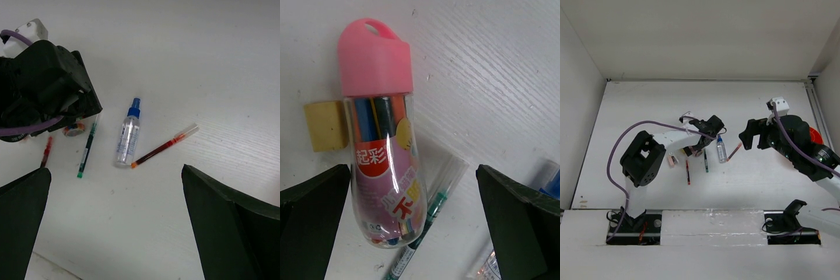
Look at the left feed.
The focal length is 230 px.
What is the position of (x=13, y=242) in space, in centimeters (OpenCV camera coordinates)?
(-5.6, 4.5, 9.7)

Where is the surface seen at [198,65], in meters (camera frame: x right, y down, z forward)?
(0.112, -0.145, 0.457)

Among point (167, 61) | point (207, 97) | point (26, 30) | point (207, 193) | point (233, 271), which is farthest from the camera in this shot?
point (167, 61)

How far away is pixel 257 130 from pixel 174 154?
14.8cm

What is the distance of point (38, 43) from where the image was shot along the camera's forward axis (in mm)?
213

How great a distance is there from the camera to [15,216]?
99 millimetres

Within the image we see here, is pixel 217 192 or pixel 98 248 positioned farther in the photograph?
pixel 98 248

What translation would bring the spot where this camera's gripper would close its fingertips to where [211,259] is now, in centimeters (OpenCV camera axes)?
(4.8, 3.3, -4.4)

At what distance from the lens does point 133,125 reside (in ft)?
1.40

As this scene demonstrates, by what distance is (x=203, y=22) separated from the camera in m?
0.48

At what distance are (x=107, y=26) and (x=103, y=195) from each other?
0.37 m

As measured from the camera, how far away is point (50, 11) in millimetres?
552

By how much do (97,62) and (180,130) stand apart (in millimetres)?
234

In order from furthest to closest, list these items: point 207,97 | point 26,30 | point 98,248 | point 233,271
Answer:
point 207,97, point 98,248, point 26,30, point 233,271

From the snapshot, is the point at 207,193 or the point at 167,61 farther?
the point at 167,61

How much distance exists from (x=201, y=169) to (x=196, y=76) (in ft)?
0.59

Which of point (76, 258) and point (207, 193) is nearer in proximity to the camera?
point (207, 193)

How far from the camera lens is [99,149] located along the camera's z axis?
0.45 metres

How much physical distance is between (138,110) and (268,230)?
1.244 ft

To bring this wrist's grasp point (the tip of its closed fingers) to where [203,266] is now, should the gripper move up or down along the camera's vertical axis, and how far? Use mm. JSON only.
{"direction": "down", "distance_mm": 42}

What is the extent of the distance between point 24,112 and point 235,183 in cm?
34.0

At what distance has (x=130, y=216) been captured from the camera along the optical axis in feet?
1.33

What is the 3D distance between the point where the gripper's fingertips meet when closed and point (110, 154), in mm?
295

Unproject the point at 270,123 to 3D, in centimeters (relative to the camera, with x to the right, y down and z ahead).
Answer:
(22.4, -2.8, 41.1)

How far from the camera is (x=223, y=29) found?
0.47m

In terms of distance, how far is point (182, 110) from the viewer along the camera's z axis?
1.443ft

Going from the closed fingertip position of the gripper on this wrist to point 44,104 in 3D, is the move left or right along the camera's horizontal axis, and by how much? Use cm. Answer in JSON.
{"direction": "left", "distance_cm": 8.5}
